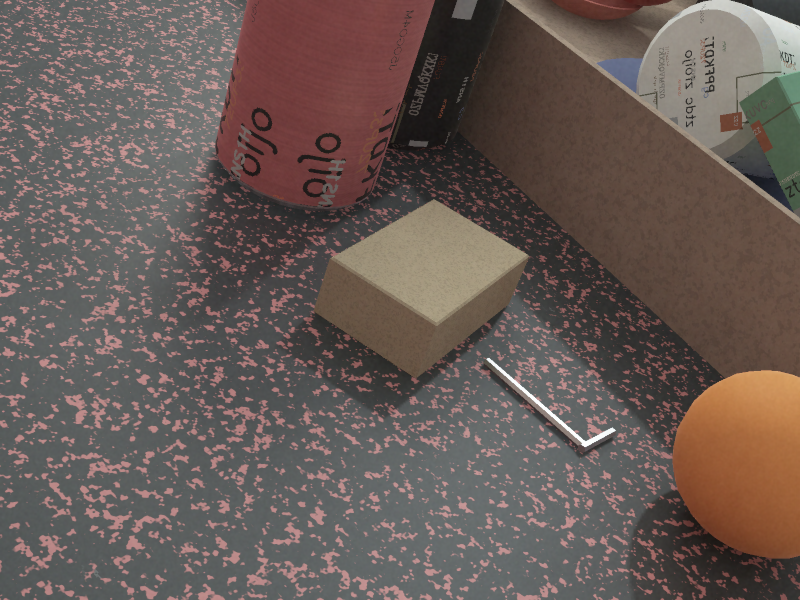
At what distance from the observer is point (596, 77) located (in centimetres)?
50.6

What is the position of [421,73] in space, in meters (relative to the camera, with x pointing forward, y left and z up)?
(0.521, -0.010, 0.107)

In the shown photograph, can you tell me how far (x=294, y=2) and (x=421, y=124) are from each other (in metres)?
0.127

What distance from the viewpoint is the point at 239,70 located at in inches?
18.06

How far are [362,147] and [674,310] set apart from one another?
154 mm

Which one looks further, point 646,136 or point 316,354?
point 646,136

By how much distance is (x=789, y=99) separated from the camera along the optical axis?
0.503 meters

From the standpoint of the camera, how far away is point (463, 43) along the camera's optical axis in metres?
0.518

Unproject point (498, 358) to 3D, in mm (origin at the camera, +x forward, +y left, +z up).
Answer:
(432, -38, -23)

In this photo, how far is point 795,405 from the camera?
357 mm

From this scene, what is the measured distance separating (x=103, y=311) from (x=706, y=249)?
9.80 inches

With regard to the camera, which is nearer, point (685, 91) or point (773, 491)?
point (773, 491)

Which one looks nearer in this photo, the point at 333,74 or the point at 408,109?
the point at 333,74

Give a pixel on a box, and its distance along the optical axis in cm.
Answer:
[420,286], 40.8 cm

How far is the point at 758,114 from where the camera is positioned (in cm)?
51.9

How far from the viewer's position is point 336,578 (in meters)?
0.321

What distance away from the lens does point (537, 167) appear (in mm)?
544
